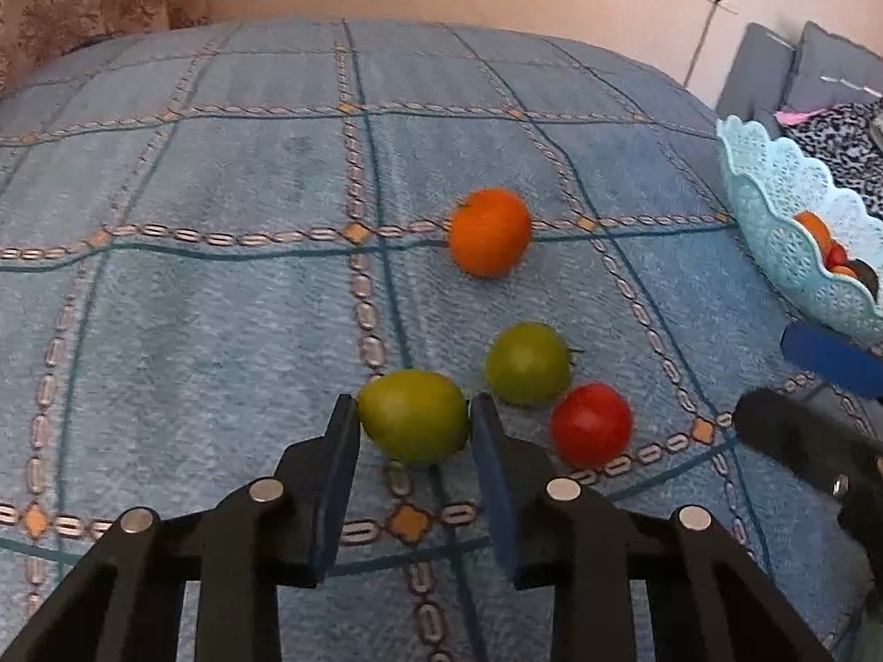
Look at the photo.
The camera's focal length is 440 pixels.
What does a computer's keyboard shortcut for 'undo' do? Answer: It reverses the last action you took.
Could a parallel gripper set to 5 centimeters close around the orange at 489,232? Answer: Yes.
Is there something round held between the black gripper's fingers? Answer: Yes, a yellow-green one
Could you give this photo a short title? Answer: Gripper Picking Up Small Produce
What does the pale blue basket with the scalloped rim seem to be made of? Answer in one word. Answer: Plastic
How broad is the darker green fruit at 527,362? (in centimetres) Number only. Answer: 3.1
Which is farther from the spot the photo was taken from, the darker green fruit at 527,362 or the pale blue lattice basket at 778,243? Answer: pale blue lattice basket
